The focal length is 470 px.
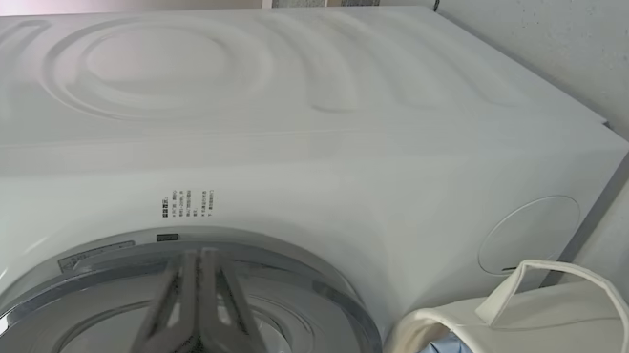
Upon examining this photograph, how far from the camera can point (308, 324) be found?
527mm

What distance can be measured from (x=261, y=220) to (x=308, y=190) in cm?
5.2

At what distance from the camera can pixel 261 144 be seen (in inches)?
16.85

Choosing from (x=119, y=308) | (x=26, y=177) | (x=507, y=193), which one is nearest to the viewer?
(x=26, y=177)

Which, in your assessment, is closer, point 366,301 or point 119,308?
point 119,308

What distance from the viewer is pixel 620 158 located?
1.740 ft

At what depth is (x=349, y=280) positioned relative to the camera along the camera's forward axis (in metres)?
0.529

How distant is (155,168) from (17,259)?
0.533 ft

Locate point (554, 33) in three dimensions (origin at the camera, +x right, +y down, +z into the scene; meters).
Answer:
(0.277, -0.169, 0.644)

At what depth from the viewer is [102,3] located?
1.094 m

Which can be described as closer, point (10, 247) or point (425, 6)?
point (10, 247)

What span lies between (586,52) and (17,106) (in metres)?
0.619

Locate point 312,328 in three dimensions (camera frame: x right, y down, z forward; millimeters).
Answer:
(-4, 169, 528)

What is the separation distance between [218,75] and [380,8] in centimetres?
37.7

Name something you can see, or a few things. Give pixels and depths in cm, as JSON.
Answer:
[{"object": "washing machine", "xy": [183, 139], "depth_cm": 41.4}]

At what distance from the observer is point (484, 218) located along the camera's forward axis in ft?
1.726

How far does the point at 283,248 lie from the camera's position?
45.0cm

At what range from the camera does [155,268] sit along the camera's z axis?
389 millimetres
